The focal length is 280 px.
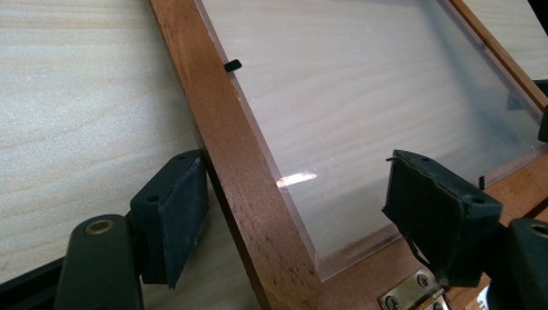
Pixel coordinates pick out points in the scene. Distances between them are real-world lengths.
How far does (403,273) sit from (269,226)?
4.7 cm

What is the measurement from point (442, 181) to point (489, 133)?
0.21 m

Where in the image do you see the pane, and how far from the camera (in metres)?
(362, 97), 0.180 metres

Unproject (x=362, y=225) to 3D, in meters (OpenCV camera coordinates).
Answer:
(0.047, 0.037, 0.148)

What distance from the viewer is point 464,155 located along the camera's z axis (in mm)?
210

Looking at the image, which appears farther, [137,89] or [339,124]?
[339,124]

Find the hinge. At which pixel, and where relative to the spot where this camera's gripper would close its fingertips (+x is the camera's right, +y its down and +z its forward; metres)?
(415, 297), offset (0.035, 0.037, -0.026)

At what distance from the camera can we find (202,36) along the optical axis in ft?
0.31

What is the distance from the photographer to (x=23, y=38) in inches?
4.16

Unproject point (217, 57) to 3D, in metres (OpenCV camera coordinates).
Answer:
(-0.018, -0.032, 0.091)

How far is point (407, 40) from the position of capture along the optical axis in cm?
22.6

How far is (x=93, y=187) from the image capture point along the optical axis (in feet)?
0.33

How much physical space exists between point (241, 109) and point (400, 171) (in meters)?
0.05

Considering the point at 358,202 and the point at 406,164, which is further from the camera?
the point at 358,202

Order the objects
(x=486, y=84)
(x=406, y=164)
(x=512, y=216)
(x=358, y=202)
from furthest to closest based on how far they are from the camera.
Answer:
1. (x=486, y=84)
2. (x=358, y=202)
3. (x=512, y=216)
4. (x=406, y=164)

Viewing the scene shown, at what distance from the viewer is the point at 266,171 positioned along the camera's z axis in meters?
0.08

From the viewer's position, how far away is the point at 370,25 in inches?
8.24

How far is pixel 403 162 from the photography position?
8.8 centimetres
